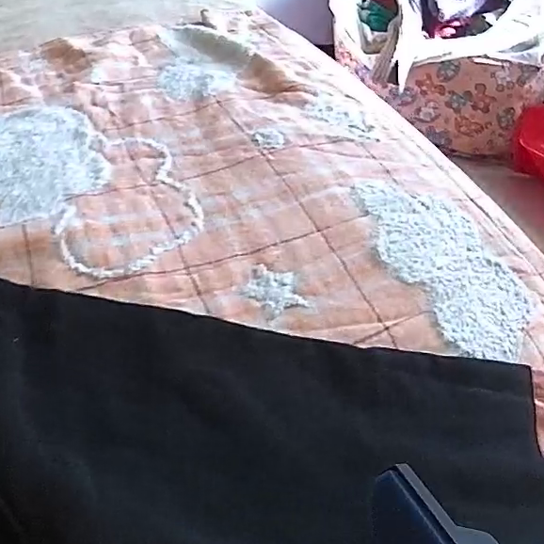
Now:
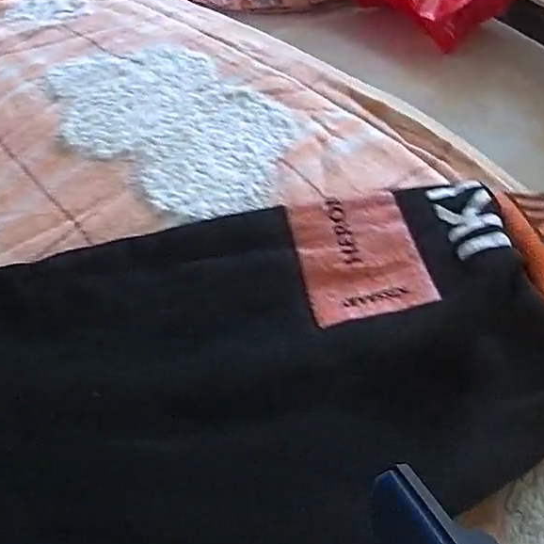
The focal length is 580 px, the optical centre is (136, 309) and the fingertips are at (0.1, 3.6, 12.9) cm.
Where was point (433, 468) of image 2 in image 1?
out of view
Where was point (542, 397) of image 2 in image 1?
out of view
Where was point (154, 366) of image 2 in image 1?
[444, 452]
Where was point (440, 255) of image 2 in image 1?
out of view
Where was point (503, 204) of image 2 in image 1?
out of view
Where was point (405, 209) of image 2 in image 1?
out of view
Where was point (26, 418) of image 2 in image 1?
[353, 463]
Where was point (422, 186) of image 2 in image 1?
out of view
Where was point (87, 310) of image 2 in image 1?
[400, 398]
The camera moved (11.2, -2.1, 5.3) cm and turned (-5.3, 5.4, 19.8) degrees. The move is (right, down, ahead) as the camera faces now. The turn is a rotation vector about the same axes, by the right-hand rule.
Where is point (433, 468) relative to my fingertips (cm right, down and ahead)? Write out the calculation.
Same point in image 1: out of view, so can't triangulate
Depth ≈ 13.7 cm
Right of the camera ≈ 8.0 cm
Down from the camera ≈ 4.3 cm
Offset = (right, down, depth) − fingertips = (8.0, 4.3, 13.7) − (0.1, 3.6, 12.9) = (7.9, 0.7, 0.8) cm
Between the fingers? no
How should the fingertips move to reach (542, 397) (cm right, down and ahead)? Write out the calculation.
Same point in image 1: out of view, so can't triangulate
Depth ≈ 13.5 cm
Right of the camera ≈ 11.7 cm
Down from the camera ≈ 2.5 cm
Offset = (right, down, depth) − fingertips = (11.7, 2.5, 13.5) − (0.1, 3.6, 12.9) = (11.6, -1.1, 0.6) cm
Between the fingers? no
